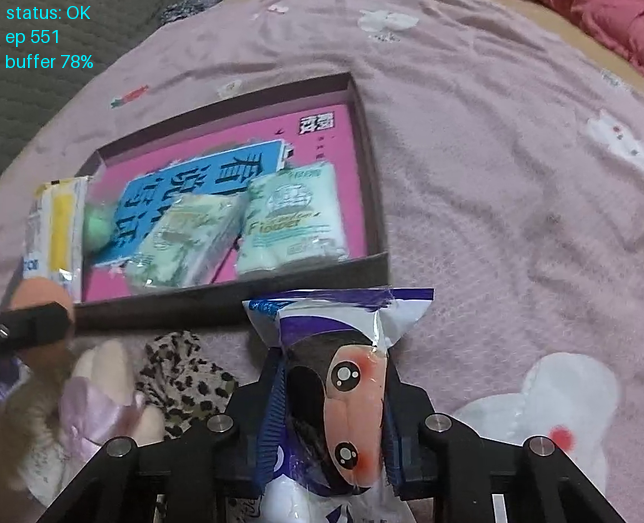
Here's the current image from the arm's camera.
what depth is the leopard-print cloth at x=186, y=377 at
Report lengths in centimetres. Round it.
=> 13 cm
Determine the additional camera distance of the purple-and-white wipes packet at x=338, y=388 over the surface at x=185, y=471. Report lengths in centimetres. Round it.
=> 3 cm
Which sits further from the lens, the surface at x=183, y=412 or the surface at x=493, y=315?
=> The surface at x=493, y=315
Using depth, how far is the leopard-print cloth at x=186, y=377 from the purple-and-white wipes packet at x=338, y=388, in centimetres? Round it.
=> 8 cm
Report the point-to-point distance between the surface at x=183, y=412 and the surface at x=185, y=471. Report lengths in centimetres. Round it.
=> 7 cm
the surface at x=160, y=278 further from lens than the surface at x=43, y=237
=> No
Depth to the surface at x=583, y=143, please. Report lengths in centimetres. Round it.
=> 21 cm
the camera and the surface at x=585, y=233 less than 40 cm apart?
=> Yes
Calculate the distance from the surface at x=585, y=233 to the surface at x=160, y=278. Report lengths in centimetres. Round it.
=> 25 cm
